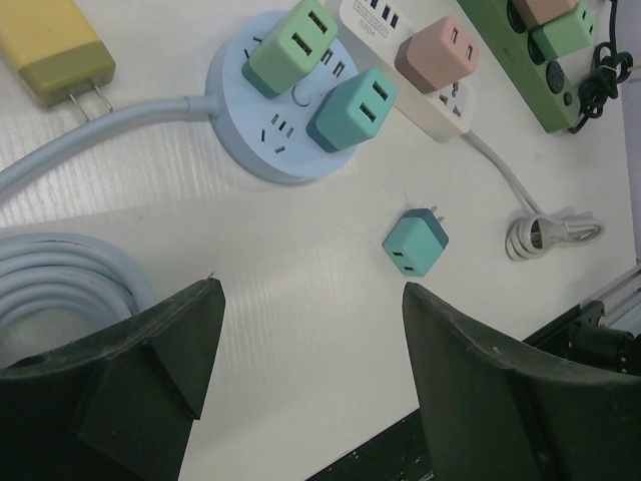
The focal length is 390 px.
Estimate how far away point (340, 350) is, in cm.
30.5
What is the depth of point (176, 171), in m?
0.237
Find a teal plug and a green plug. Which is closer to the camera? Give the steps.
Teal plug: pixel (353, 112), depth ≈ 22.0 cm
Green plug: pixel (287, 54), depth ≈ 19.8 cm
Comparison: 19.8 < 22.0
Closer to the camera: green plug
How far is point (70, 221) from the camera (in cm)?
20.7
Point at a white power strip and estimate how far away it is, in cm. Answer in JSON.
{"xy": [375, 27], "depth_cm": 28.7}
